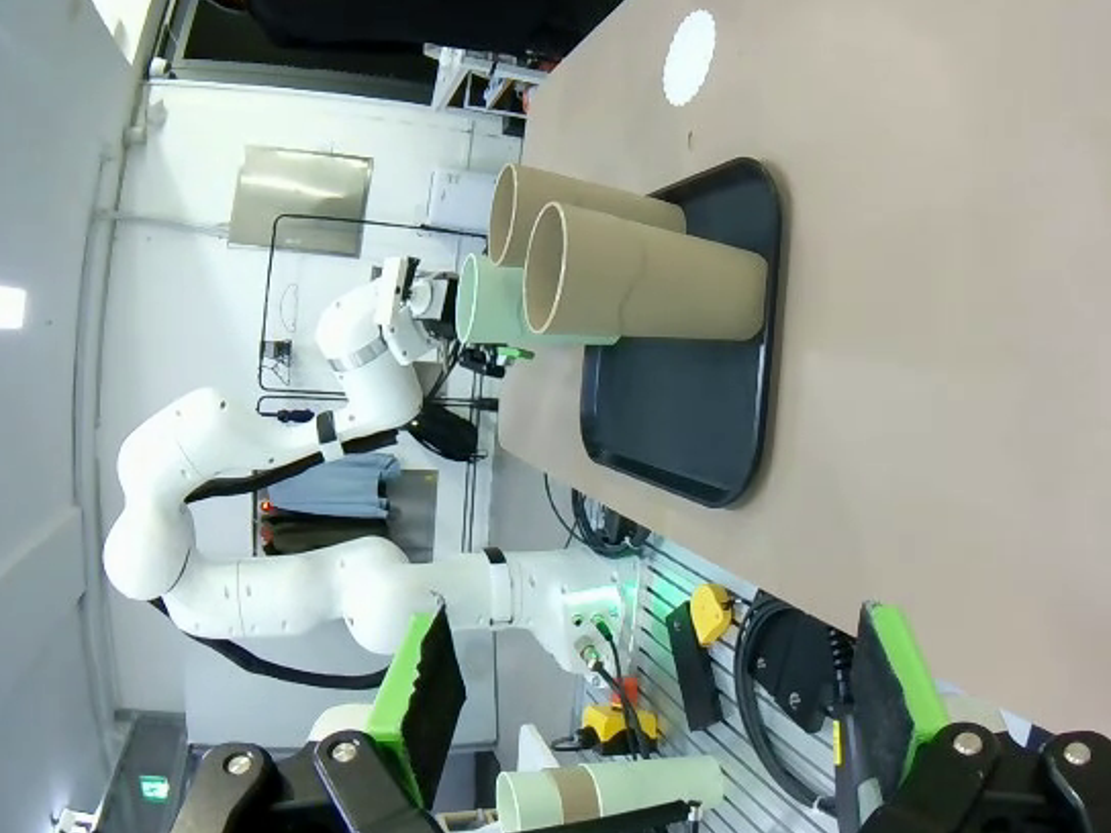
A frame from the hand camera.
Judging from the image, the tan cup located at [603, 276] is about 16.8 cm long.
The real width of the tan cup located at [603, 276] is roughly 7.2 cm.
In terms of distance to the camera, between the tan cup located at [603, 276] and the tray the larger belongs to the tray.
